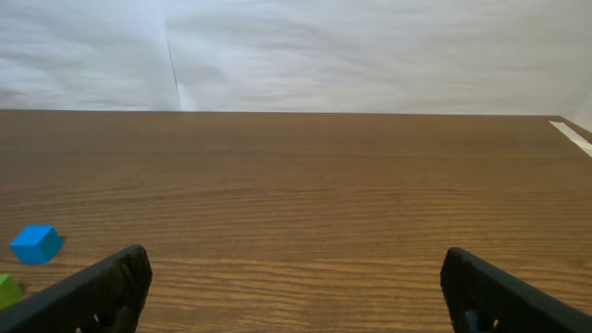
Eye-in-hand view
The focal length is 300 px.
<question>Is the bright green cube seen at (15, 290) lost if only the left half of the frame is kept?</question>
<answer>no</answer>
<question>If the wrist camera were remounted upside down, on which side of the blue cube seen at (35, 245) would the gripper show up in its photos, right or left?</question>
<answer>left</answer>
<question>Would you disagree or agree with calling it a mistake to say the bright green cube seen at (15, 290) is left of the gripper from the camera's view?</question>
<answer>disagree</answer>
